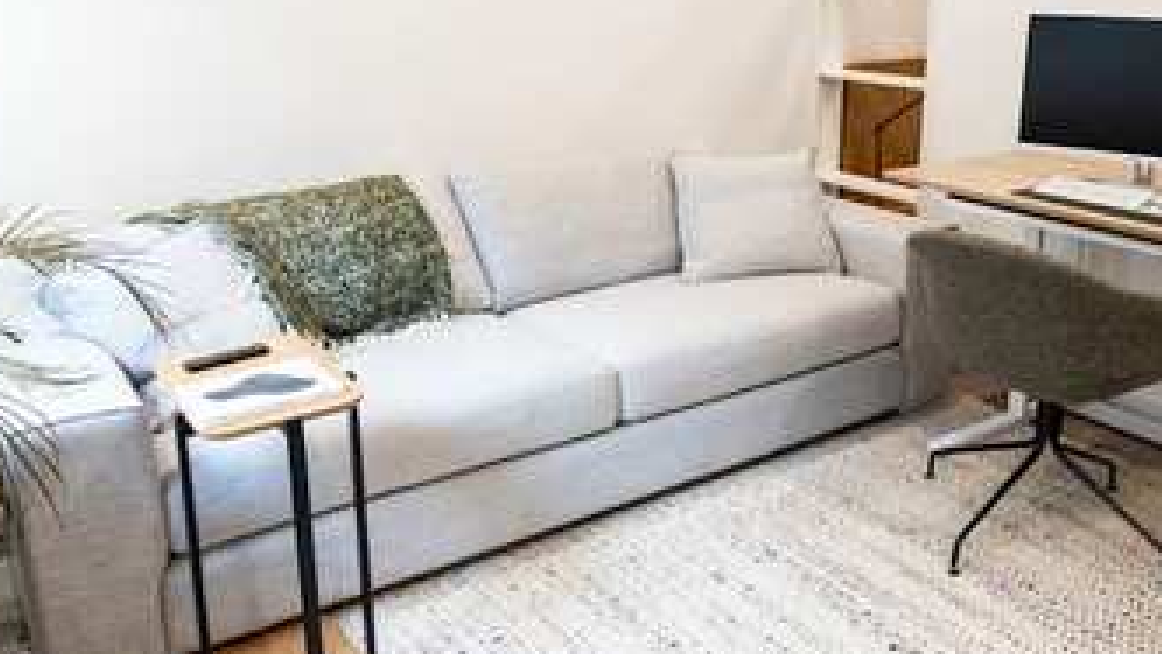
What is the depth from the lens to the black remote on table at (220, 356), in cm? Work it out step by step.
Edge pixels: (180, 368), (271, 347)
Actual span parallel to the image plane ≈ 16.9 cm
Span in the image = √((271 − 180)² + (368 − 347)²) = 93 px
Focal length ≈ 1150 px
Distance from the camera = focal length × actual span / span in the image = 1150 × 16.9 / 93 = 209.0 cm
